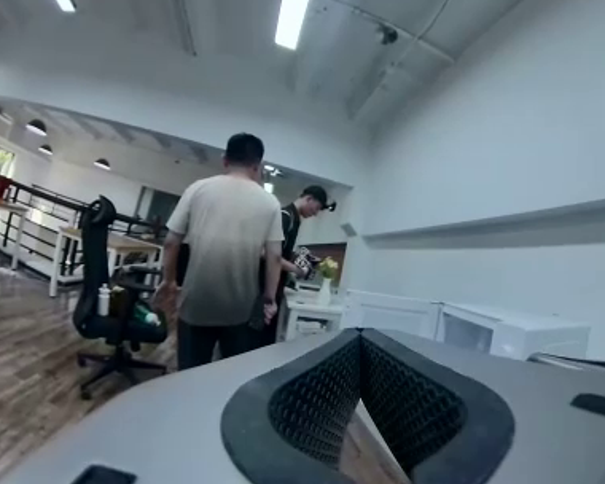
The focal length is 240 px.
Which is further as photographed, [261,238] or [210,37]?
[210,37]

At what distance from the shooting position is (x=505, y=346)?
1.396 feet

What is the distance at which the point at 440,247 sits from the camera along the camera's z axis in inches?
69.22

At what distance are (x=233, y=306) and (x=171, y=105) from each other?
10.361 ft

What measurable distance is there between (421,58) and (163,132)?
325.1cm

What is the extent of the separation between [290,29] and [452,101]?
1583mm

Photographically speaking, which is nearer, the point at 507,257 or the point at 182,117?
the point at 507,257

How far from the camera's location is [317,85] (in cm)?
292.5

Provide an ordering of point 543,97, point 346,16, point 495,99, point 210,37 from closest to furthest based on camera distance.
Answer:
point 543,97
point 495,99
point 346,16
point 210,37

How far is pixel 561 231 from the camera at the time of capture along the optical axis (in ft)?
2.526

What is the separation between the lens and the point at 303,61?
2505 mm

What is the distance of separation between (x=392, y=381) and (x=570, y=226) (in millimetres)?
1402

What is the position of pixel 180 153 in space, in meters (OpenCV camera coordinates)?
(-2.518, -1.700, 4.590)

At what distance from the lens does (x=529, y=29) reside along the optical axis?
733mm

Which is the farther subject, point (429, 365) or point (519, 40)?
point (519, 40)

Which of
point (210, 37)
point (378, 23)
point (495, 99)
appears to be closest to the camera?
point (495, 99)

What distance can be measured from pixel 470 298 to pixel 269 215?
1.386 meters

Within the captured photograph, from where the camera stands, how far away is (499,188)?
1077 millimetres

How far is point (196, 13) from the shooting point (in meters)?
2.183

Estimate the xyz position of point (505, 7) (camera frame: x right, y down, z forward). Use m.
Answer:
(1.432, -1.769, 0.866)

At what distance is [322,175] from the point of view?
3218mm

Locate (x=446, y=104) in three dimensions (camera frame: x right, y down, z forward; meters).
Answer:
(1.245, -1.227, 1.658)

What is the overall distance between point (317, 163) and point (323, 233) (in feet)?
5.253
